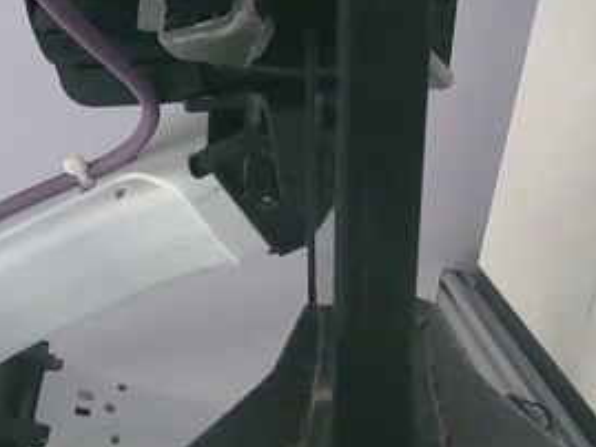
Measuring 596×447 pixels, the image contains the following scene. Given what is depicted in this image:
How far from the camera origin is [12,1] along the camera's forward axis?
2.370 feet

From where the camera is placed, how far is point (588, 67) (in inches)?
23.23

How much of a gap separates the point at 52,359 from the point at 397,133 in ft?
1.355

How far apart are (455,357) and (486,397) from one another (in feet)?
0.055

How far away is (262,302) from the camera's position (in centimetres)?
84.5

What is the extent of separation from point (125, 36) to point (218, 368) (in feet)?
1.983

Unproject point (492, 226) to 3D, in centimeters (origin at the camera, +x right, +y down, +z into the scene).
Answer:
(17.2, 0.3, 74.7)

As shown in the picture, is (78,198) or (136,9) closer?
(136,9)

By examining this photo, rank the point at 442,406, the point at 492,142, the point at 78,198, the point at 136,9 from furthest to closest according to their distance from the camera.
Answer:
the point at 492,142 → the point at 78,198 → the point at 136,9 → the point at 442,406

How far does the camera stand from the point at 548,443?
8.4 centimetres

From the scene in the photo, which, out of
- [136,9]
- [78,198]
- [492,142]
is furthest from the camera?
[492,142]

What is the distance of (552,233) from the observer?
622mm

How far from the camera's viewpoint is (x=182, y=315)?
2.753 feet

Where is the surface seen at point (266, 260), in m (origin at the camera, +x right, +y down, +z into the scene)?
(-0.028, 0.035, 0.830)

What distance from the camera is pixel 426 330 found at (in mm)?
124

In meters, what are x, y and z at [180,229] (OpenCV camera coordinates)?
(-0.046, 0.002, 0.355)

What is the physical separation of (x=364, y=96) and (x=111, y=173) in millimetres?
277

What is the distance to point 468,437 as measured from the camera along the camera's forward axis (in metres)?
0.086

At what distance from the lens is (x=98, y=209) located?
1.183 feet

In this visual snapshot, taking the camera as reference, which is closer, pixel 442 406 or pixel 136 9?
pixel 442 406

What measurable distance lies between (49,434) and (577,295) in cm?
34.3
